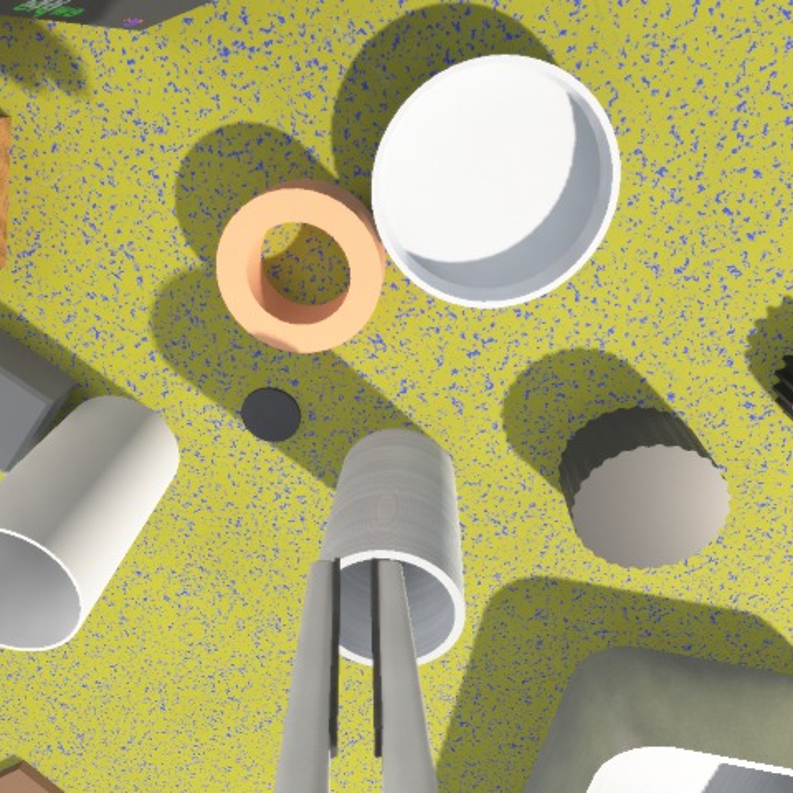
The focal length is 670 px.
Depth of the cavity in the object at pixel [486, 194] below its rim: 1.1 centimeters
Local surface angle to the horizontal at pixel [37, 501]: 90 deg
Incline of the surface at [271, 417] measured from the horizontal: 0 deg
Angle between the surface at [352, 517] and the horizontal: 89 deg
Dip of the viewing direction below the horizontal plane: 64 deg
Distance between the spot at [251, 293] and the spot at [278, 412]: 5.3 centimeters
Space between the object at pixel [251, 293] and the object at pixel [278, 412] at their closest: 2.4 centimeters
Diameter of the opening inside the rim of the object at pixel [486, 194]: 6.5 centimeters
